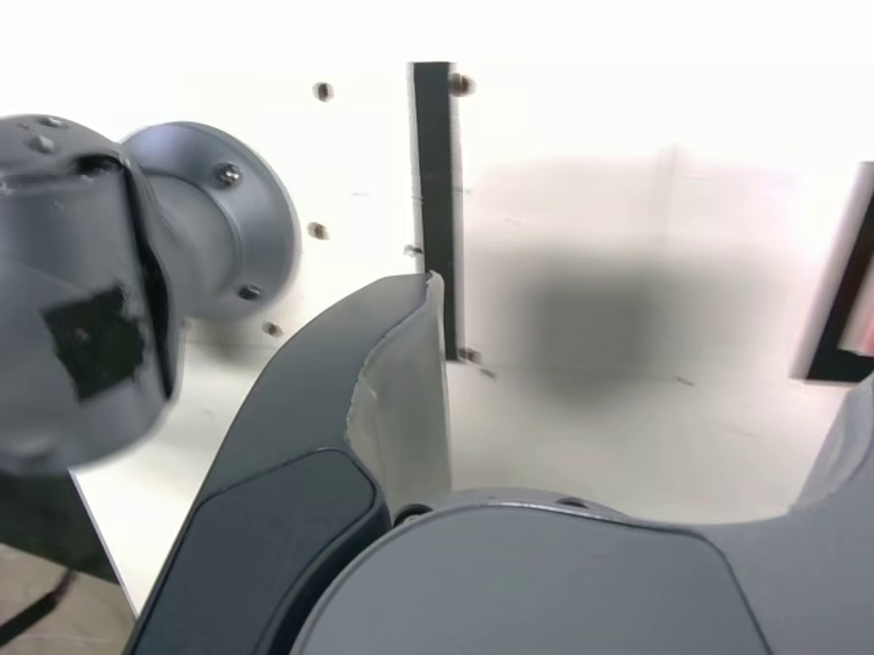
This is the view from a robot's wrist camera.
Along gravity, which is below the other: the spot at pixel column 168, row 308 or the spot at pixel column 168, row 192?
The spot at pixel column 168, row 192.
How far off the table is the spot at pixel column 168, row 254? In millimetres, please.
70 mm.
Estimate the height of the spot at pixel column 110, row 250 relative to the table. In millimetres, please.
101 mm.
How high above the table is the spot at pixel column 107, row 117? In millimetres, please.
0 mm.
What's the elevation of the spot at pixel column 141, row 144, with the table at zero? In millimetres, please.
17 mm.
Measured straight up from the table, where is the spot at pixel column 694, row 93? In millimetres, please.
0 mm.
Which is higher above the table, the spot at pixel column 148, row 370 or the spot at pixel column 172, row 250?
The spot at pixel column 148, row 370.
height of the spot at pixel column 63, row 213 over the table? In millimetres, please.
113 mm.
